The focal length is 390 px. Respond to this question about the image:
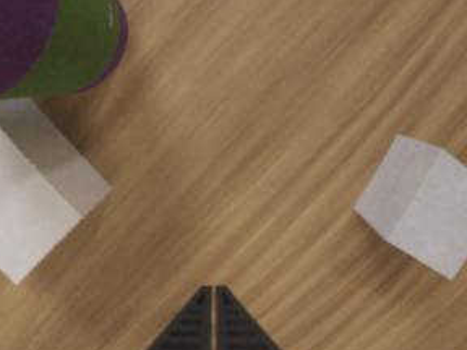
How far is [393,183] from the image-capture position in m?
0.157

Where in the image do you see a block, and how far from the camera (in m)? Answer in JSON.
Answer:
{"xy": [429, 205], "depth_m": 0.138}

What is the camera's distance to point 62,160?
0.152 m

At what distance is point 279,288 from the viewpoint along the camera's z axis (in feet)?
0.623

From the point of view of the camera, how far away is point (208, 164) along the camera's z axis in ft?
0.574

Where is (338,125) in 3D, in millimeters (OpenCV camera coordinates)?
(48, -23, 172)

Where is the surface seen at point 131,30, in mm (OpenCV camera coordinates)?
(-45, -66, 160)

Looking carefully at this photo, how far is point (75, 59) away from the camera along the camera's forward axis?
114 millimetres

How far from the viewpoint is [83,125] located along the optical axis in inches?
6.67

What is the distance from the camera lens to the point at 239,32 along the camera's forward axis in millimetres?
162

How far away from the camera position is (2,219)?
13.4 centimetres
